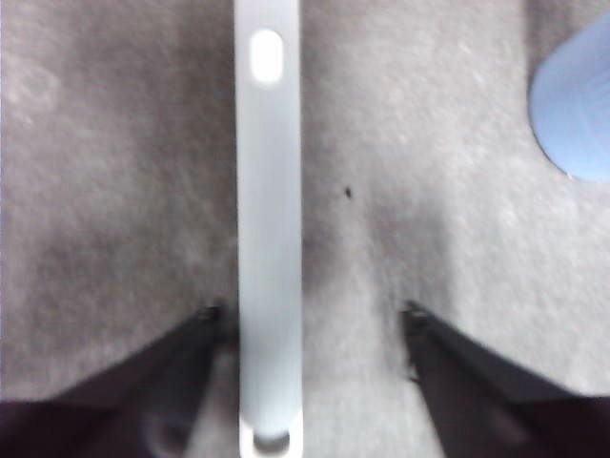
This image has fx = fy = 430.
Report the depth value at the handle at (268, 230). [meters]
0.123 meters
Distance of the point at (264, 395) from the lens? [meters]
0.123 meters
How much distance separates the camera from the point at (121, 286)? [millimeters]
130 millimeters
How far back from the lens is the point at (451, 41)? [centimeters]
17.1 centimeters
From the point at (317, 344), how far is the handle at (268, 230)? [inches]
1.8 inches
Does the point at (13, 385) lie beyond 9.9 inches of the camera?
no
